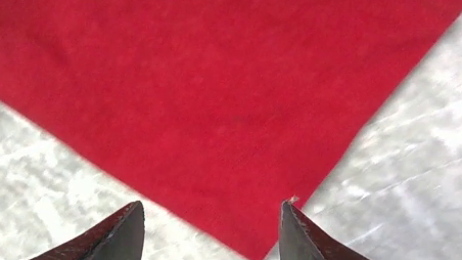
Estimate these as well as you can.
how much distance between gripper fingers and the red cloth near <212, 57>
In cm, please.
12.3 cm
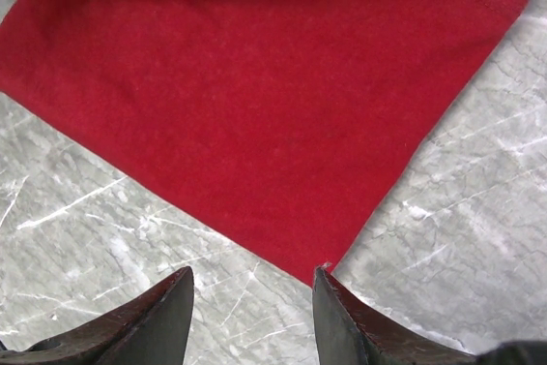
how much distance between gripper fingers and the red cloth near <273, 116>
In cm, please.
12.2 cm
